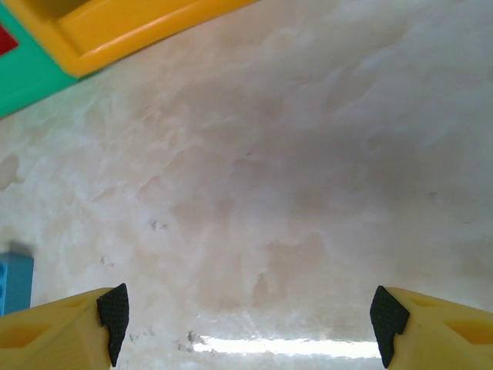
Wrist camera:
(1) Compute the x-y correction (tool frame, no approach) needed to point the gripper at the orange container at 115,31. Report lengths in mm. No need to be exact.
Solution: 69 mm to the left; 78 mm up
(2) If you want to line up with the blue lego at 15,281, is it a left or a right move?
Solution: left
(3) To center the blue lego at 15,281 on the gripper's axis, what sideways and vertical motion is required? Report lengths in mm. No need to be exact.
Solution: 175 mm to the left; 90 mm down
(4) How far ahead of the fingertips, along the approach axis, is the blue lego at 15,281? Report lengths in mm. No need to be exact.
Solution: 106 mm
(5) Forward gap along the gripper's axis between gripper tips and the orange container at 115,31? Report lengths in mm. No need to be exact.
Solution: 110 mm
